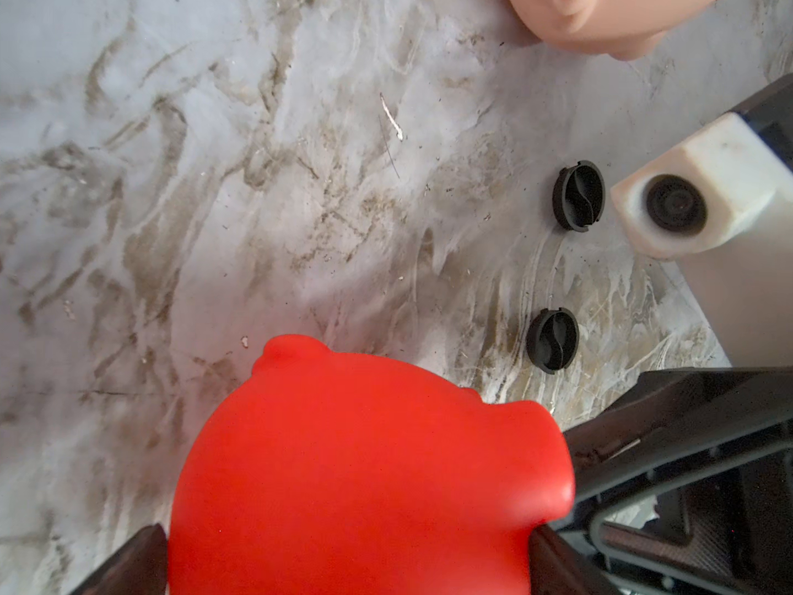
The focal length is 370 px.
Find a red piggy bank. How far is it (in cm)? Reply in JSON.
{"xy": [366, 492], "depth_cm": 7.9}
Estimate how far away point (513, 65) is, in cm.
18.6
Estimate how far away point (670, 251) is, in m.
0.126
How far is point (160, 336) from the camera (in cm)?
13.7
